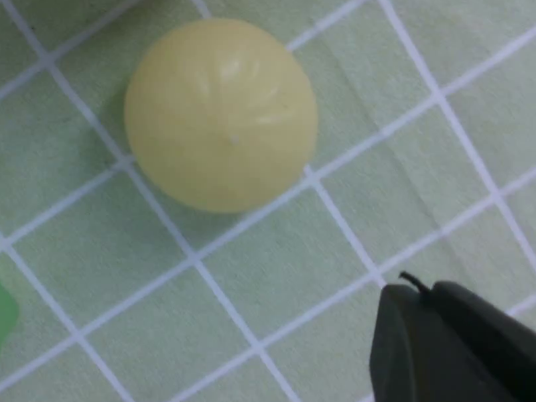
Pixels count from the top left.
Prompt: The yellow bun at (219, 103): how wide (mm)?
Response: 52 mm.

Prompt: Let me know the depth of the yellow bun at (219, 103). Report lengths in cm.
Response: 15.5 cm.

